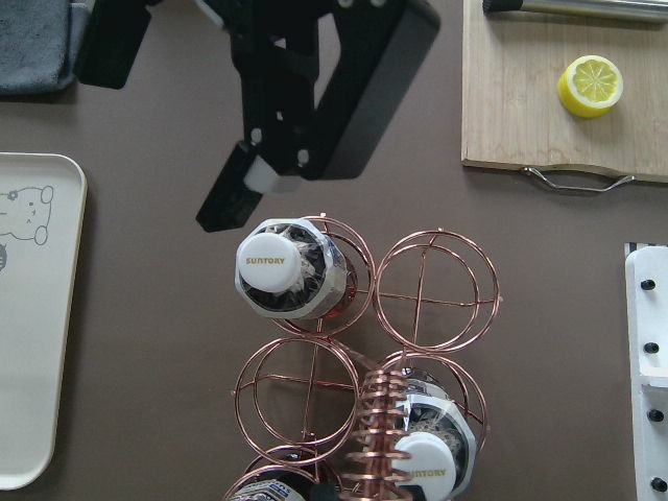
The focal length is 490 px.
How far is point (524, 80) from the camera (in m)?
0.510
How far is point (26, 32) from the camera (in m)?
0.503
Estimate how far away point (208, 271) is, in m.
0.469
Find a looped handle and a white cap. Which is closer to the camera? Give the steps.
Looped handle: pixel (527, 171), depth: about 49.2 cm
White cap: pixel (267, 258), depth: about 25.7 cm
Comparison: 25.7 < 49.2
Closer to the camera: white cap
